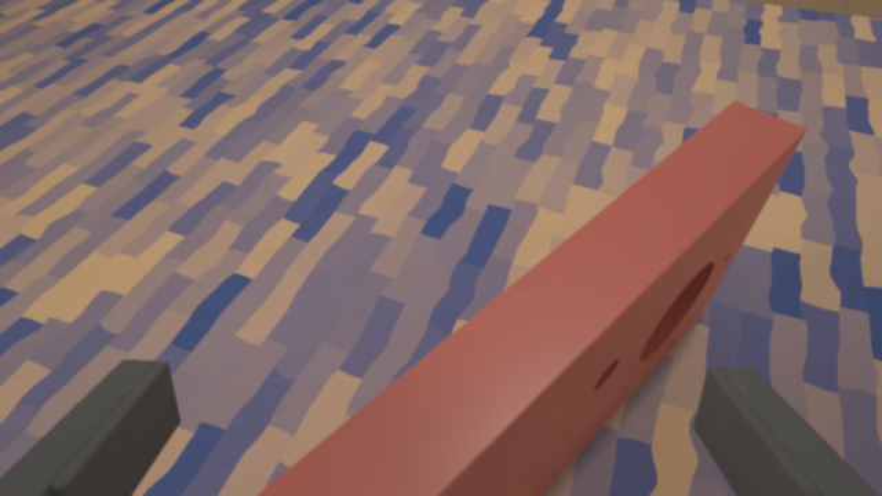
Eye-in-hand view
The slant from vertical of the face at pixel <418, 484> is 90°.
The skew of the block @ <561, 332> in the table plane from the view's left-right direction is 43°.
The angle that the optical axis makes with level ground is 48°.
